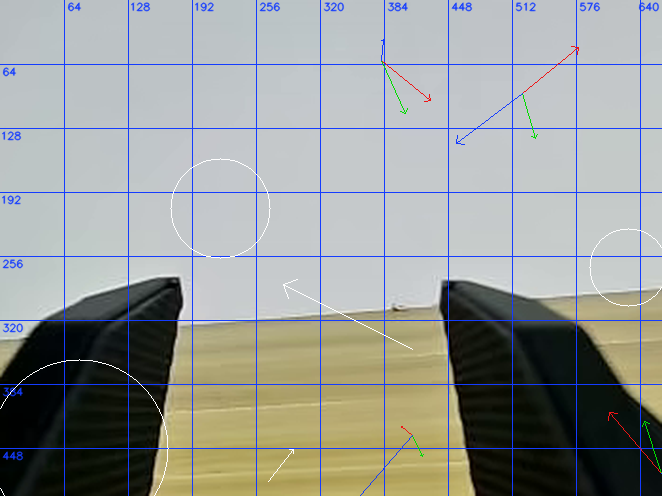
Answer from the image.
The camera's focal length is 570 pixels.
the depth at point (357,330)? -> Around 0.662 metres.
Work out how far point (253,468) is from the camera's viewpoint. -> Around 0.361 metres.
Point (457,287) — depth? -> 0.098 metres.
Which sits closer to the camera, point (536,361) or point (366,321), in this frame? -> Closer: point (536,361)
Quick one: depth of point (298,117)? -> Estimated at 0.717 metres.
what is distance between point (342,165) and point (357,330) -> Just about 0.213 metres.
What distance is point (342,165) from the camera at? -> Approximately 0.728 metres.
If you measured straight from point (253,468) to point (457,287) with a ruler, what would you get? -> It's about 0.303 metres.
